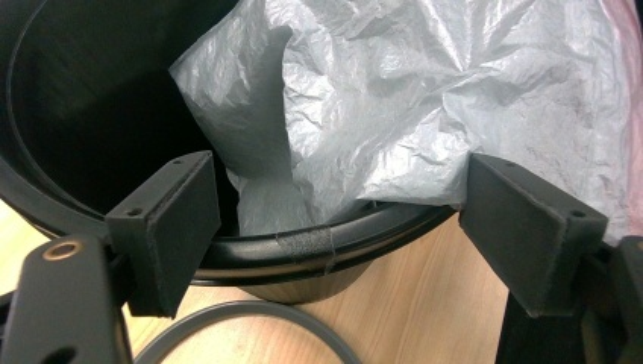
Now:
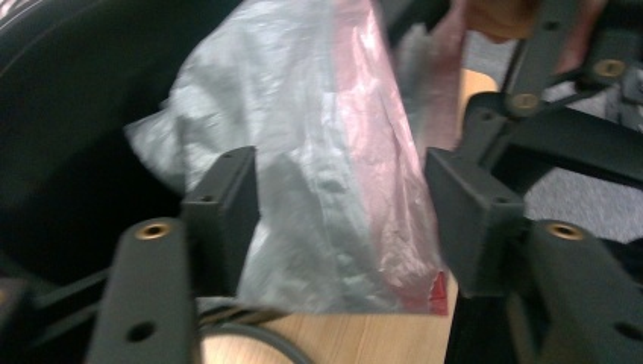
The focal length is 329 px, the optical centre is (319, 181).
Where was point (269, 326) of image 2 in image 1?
[305, 309]
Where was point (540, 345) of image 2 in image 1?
on the gripper
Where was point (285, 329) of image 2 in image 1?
[323, 313]
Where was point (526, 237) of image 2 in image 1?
on the gripper
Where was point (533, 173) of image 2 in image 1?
hidden
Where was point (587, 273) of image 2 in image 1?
on the gripper
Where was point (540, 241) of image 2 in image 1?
on the gripper
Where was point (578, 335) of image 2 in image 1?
on the gripper
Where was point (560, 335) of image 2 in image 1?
on the gripper
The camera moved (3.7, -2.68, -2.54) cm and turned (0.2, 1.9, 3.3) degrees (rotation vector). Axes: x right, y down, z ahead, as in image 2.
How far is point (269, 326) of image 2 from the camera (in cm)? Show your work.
Same point in image 1: (305, 309)
Lens distortion: small
Corrected for the turn = (305, 309) rotated by (-0.2, -1.9, -3.3) degrees = (301, 311)
Disparity in x = 301 - 269 = 32 px
Pixels from centre = 301 - 319 = -18 px
Depth = (focal length * move right - pixels from centre * move ahead) / disparity = (329 * 3.7 - (-18) * (-2.54)) / 32 = (1217.3 - 45.72) / 32 = 1171.58 / 32 = 36.6 cm
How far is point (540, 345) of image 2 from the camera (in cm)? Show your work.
Same point in image 1: it moves with the camera, so can't triangulate
Estimated depth: about 5.9 cm
